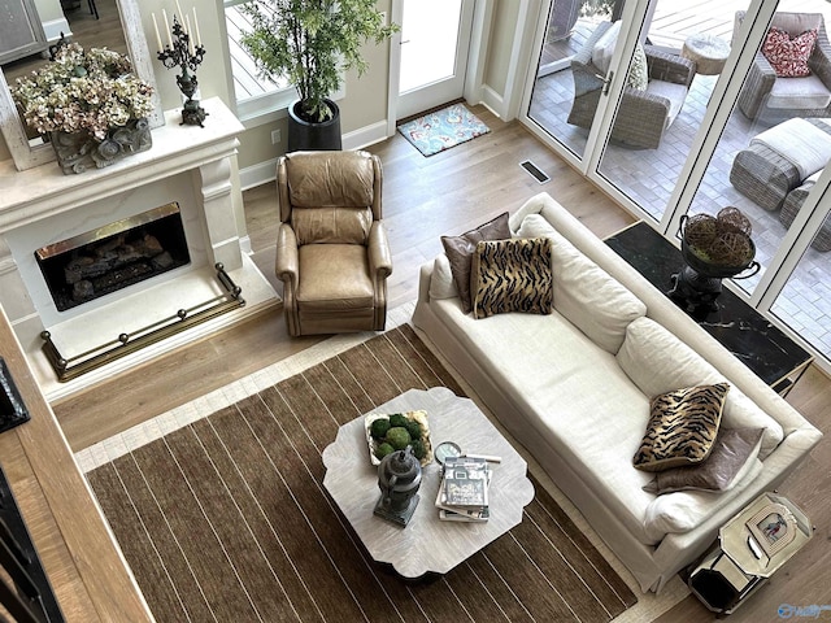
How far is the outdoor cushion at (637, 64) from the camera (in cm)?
556.2
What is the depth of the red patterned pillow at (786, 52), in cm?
466.8
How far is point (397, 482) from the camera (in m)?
3.629
